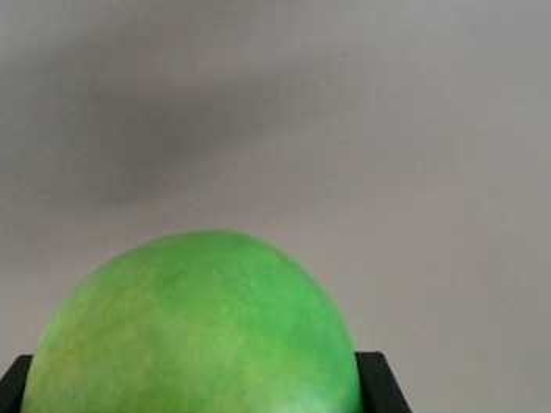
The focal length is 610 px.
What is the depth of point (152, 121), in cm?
36.1
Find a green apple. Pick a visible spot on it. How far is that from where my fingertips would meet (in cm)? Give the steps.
Where the fingertips would meet: at (201, 371), depth ≈ 16.4 cm
Green apple: at (194, 379), depth ≈ 11.4 cm
Ahead = object depth - fingertip depth = 11.4 - 16.4 = -5.0 cm
Right of the fingertips ≈ 0.2 cm
Down from the fingertips ≈ -1.7 cm
Straight-line distance = √(ahead² + right² + down²) = √((-5.0)² + 0.2² + (-1.7)²) = 5.3 cm
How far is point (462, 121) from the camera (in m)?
0.355
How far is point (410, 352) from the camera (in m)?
0.470
